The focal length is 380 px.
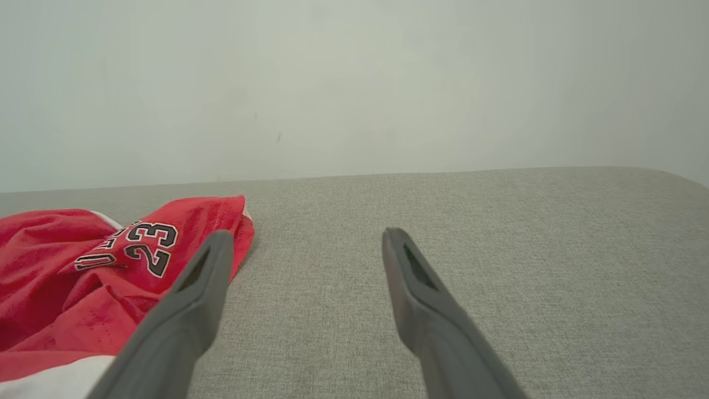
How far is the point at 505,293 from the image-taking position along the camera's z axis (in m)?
0.25

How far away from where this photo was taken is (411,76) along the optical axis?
56.6 centimetres

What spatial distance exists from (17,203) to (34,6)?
12.82 inches

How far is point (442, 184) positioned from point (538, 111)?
274 millimetres

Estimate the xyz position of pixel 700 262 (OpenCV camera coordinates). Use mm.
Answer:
(247, 45, 277)

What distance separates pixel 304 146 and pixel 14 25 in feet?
1.60

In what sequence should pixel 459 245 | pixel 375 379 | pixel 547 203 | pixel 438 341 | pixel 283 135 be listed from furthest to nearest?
1. pixel 283 135
2. pixel 547 203
3. pixel 459 245
4. pixel 375 379
5. pixel 438 341

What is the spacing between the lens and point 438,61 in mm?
557

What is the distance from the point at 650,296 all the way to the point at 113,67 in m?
0.70

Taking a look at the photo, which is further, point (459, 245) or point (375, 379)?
point (459, 245)

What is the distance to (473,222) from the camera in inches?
12.97

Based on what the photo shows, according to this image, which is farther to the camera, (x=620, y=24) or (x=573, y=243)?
(x=620, y=24)

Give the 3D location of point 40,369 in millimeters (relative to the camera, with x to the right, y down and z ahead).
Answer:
(-141, 76, 148)

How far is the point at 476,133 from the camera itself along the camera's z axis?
0.60 m

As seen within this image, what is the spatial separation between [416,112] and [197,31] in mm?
342

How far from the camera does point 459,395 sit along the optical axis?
0.216 ft

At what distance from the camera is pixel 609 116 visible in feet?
1.91

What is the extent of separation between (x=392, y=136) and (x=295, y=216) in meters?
0.30

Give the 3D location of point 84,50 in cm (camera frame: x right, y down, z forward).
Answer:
(-41.8, -23.3, 55.8)

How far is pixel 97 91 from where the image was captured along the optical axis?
0.58m

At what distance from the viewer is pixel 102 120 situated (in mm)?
602

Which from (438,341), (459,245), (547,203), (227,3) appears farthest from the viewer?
(227,3)

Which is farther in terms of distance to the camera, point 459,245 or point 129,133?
point 129,133
